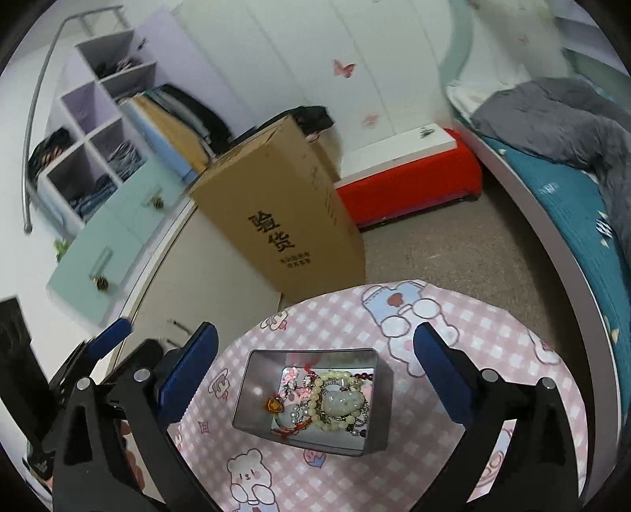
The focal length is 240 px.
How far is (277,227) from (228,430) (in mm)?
782

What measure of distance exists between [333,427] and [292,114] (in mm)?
1141

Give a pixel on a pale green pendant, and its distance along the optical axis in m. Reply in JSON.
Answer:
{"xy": [335, 402], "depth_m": 0.215}

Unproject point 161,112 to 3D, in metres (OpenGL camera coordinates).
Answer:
(-0.714, 0.676, -0.819)

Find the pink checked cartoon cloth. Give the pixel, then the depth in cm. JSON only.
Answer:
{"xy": [454, 339], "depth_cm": 20.7}

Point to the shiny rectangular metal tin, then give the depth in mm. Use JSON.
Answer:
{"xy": [252, 390], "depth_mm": 233}

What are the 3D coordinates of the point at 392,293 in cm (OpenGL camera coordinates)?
(9.4, -4.4, -28.2)

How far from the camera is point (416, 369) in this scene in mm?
212

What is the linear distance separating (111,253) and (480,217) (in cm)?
164.5

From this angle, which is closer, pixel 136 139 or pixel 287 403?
pixel 287 403

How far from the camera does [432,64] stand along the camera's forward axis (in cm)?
88.4

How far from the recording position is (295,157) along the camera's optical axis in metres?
0.81

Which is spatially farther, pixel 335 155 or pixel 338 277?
pixel 335 155

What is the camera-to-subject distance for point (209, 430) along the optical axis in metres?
0.27

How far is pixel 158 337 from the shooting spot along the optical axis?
0.64 meters

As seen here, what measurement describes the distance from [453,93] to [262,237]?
1.24m

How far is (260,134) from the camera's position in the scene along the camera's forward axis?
0.89 metres

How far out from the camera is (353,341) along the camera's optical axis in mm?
271

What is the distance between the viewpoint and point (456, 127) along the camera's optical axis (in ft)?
3.52

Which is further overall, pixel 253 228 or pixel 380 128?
pixel 380 128
